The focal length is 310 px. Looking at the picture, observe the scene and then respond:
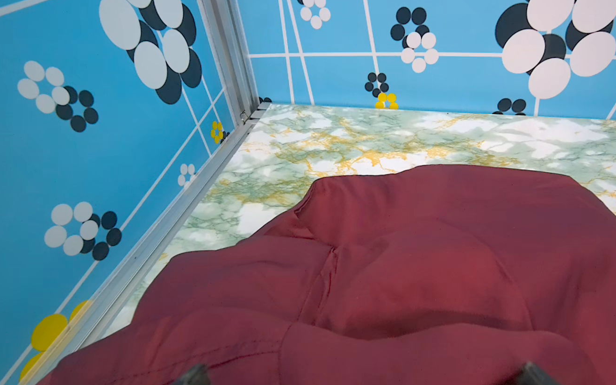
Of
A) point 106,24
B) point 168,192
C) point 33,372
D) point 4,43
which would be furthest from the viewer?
point 168,192

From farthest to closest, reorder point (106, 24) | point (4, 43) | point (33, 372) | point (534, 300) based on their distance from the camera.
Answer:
point (106, 24) → point (33, 372) → point (4, 43) → point (534, 300)

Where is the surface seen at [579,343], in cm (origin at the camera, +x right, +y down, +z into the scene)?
(15.2, 7.9, 15.1)

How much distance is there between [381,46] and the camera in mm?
461

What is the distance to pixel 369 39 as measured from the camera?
460 mm

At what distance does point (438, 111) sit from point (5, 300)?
528 mm

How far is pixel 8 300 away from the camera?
28.1 centimetres

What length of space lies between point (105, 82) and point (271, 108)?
0.215m

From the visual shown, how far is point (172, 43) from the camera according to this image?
41.8 centimetres

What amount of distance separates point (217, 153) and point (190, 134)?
0.202 ft

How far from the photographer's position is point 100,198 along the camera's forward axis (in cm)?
34.7

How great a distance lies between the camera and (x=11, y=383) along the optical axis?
286mm

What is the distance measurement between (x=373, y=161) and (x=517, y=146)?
187mm

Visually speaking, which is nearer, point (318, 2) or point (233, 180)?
point (233, 180)

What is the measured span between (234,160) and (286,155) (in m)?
0.064

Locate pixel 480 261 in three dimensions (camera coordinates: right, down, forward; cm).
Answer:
(9.8, 3.7, 16.3)

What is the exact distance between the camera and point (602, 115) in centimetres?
41.6

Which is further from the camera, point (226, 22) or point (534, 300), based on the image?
point (226, 22)

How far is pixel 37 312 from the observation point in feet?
0.985

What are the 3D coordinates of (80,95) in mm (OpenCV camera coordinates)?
(-199, -81, 320)

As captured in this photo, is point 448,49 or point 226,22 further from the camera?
point 226,22

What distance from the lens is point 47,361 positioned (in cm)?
30.1

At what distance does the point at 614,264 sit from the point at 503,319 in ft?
0.323
